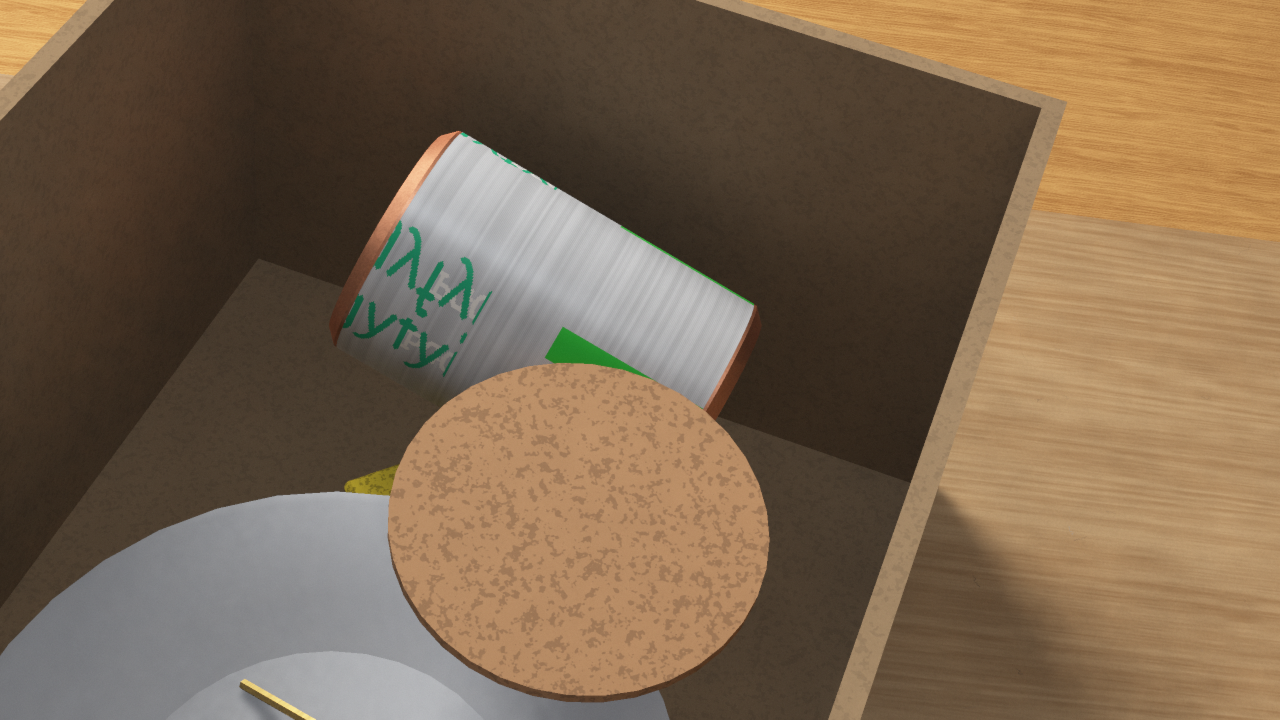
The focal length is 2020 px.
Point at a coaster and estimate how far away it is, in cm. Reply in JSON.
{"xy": [577, 532], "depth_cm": 53.2}
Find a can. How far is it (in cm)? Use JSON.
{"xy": [528, 288], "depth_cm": 56.6}
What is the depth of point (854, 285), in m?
0.64
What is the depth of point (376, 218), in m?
0.69
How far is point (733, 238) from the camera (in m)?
0.64
